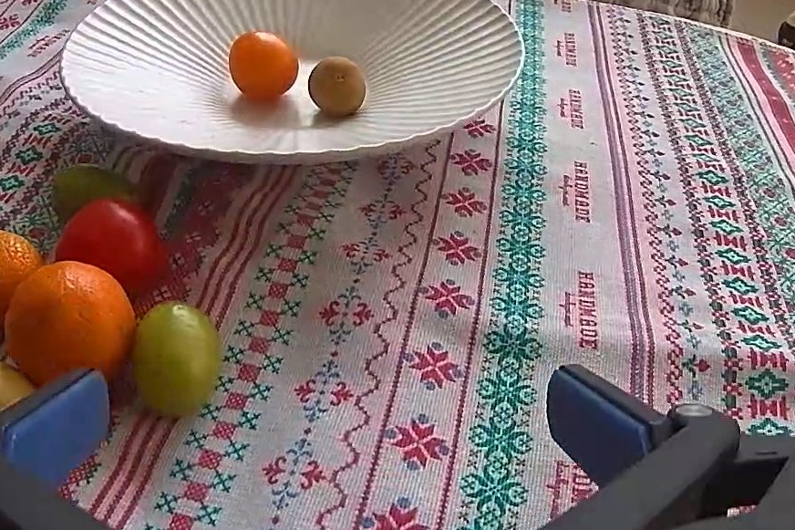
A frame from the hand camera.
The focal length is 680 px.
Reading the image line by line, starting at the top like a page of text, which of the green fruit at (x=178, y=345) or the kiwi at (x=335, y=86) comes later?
The green fruit
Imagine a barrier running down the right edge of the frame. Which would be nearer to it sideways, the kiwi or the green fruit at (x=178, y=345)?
The kiwi
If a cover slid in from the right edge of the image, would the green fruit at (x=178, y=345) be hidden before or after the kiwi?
After
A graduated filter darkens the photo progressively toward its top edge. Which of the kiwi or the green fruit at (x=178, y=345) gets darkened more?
The kiwi
